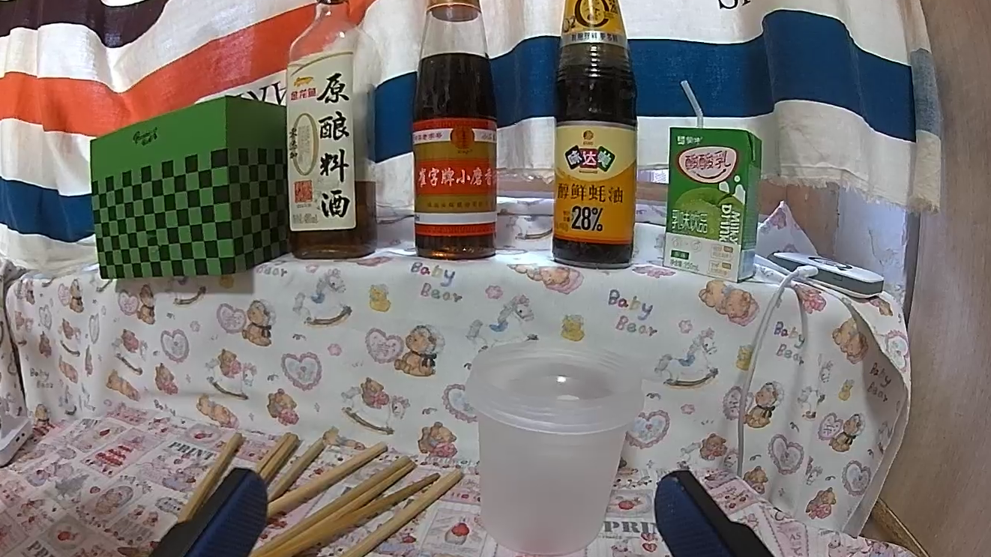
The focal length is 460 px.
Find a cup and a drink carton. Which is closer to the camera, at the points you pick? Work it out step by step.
Cup: pixel (551, 455), depth ≈ 21.0 cm
Drink carton: pixel (713, 201), depth ≈ 27.5 cm
Compare the depths: 21.0 < 27.5
Closer to the camera: cup
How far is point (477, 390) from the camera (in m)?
0.23
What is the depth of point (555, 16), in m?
0.27
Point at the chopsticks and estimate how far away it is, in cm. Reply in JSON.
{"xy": [346, 507], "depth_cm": 27.0}
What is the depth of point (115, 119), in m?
0.34
